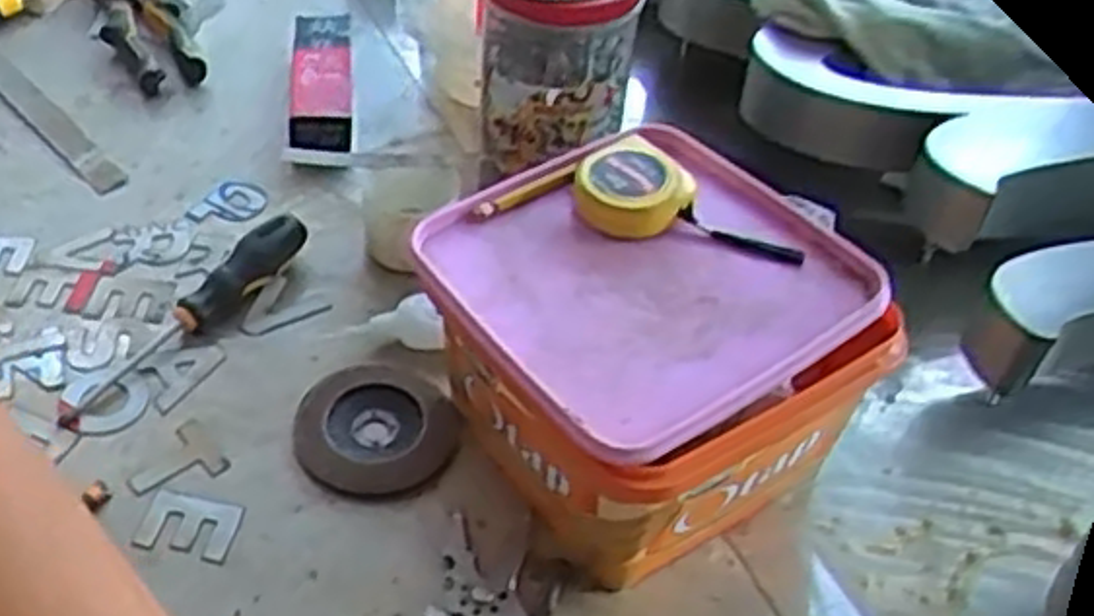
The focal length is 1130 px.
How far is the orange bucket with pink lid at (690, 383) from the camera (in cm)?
61.7
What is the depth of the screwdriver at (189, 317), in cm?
72.0
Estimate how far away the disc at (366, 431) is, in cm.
66.8
